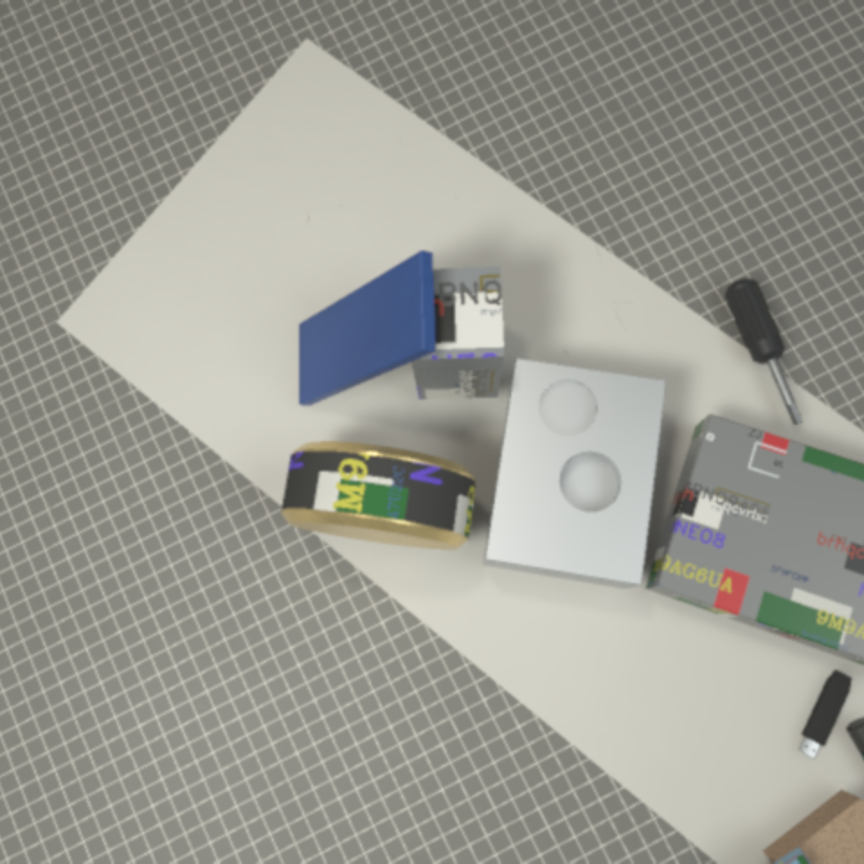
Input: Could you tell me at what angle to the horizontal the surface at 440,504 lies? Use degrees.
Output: 43
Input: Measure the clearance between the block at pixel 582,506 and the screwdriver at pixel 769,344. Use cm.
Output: 5
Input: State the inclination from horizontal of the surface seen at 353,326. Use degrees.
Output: 54
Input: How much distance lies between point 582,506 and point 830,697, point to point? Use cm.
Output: 15
